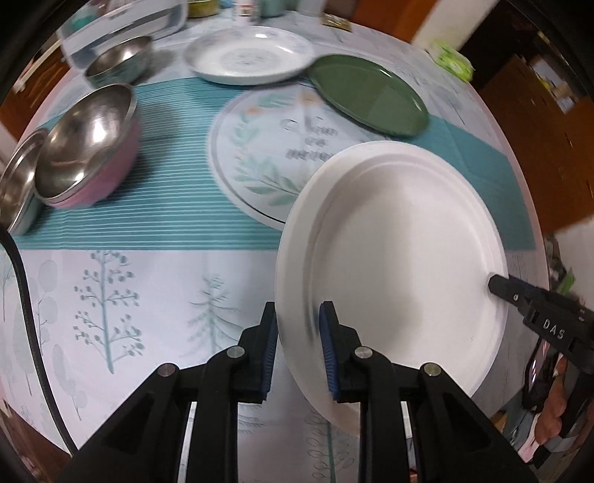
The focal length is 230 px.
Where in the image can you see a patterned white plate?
(249,54)

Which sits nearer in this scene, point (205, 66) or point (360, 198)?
point (360, 198)

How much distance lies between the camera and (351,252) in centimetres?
14.5

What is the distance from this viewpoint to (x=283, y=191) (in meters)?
0.193

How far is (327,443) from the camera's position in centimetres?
14.9

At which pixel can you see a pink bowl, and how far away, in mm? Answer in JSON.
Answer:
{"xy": [108, 178], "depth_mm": 126}

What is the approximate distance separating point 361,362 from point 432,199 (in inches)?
6.25

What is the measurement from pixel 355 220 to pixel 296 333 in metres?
0.083

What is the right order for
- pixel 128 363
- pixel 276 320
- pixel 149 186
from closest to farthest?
pixel 276 320 < pixel 128 363 < pixel 149 186

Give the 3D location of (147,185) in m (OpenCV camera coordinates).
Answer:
(-0.135, -0.061, 0.172)

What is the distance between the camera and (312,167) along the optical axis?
20.4 cm

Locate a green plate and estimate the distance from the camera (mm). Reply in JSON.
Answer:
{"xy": [368, 95], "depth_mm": 244}

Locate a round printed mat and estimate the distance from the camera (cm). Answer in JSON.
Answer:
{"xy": [267, 149], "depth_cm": 20.1}

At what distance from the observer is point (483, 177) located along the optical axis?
0.886 ft

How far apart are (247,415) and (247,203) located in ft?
0.576

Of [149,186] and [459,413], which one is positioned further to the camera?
[149,186]

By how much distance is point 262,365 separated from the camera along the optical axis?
7.3 centimetres

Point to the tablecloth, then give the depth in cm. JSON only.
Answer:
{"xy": [141, 275], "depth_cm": 15.5}

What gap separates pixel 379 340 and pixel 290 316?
6.9 centimetres

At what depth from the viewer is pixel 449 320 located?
0.149m

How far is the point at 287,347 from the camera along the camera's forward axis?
111 millimetres

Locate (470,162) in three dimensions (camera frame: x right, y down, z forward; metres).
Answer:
(0.286, -0.146, 0.269)
